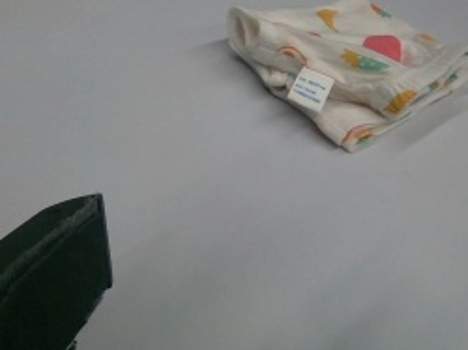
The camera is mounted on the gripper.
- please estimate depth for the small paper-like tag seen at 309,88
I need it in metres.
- about 0.23 metres
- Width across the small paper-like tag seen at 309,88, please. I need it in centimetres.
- about 2 centimetres
